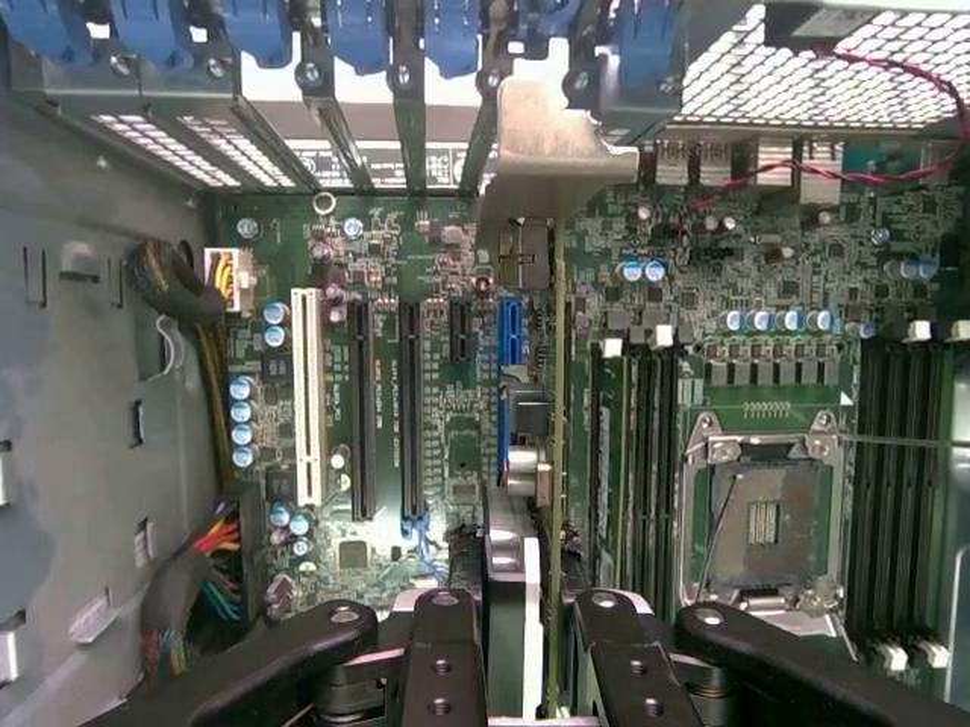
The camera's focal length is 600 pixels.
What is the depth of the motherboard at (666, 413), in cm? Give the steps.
True span ≈ 31.6 cm
Edge pixels: (230, 388), (946, 430)
Span in pixels = √((946 − 230)² + (430 − 388)²) = 717 px
Distance = focal length × true span / span in pixels = 600 × 31.6 / 717 = 26.4 cm
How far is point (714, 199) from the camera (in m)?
0.252
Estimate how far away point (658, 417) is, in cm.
25.9
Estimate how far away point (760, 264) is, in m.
0.258
